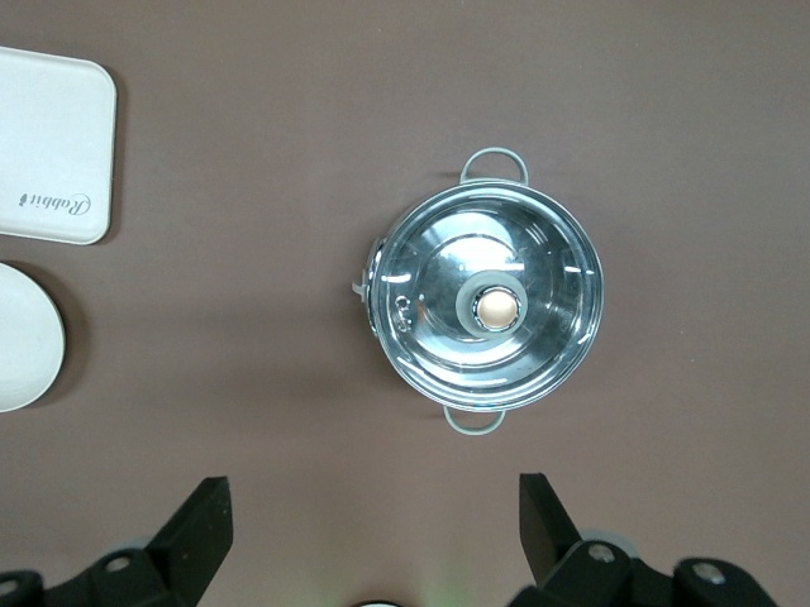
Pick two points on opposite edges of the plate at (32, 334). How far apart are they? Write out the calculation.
Physical span ≈ 15.5 cm
Edges: (32, 281), (32, 401)
Span in the image = 401 - 281 = 120 px
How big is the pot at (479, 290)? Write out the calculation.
Physical span ≈ 24.8 cm
Edges: (398, 372), (574, 219)
Span in the image = √((574 - 398)² + (372 - 219)²) = 233 px
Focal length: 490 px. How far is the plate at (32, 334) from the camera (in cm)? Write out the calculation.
Depth = focal length · physical span / span in the image = 490 · 15.5 / 120 = 63.3 cm
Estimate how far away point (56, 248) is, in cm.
62.1
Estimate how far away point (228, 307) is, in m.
0.64
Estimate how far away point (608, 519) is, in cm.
68.4
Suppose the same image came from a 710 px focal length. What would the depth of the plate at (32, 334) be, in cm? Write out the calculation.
Depth = focal length · physical span / span in the image = 710 · 15.5 / 120 = 91.7 cm
